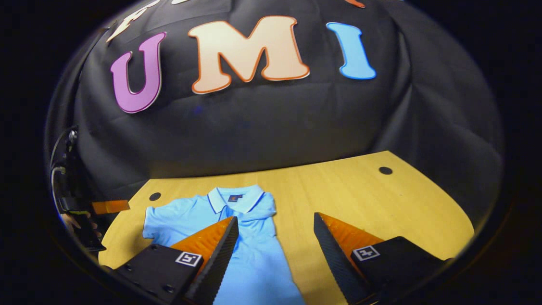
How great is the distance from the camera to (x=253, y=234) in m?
0.280

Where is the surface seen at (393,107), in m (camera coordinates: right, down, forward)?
(0.558, -0.236, 0.506)

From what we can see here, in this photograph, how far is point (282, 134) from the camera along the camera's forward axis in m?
0.485

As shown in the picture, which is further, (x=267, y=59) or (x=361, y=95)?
(x=361, y=95)

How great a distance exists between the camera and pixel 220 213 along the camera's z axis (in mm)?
356

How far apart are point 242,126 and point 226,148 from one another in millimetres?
100

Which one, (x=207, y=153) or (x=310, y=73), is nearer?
(x=310, y=73)

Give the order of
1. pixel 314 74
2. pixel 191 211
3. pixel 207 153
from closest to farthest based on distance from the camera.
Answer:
1. pixel 191 211
2. pixel 314 74
3. pixel 207 153

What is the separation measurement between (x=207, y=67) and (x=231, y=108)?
0.165m

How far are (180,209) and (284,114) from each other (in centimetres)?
45.7

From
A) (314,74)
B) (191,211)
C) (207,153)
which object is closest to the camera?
(191,211)

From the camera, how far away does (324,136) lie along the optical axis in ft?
1.655

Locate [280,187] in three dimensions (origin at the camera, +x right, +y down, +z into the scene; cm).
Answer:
(2.8, 12.0, 44.7)

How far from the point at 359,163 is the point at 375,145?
0.592 ft

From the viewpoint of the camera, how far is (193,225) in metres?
0.317

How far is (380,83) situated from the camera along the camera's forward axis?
0.437m

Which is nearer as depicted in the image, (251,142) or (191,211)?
(191,211)

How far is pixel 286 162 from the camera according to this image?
1.769 ft

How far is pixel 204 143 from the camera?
1.538 ft

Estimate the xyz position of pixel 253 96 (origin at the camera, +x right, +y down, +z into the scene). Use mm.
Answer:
(-52, -182, 417)

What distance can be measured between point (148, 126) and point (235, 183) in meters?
0.398

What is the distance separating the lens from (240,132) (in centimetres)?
46.6

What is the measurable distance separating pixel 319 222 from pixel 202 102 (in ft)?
1.449
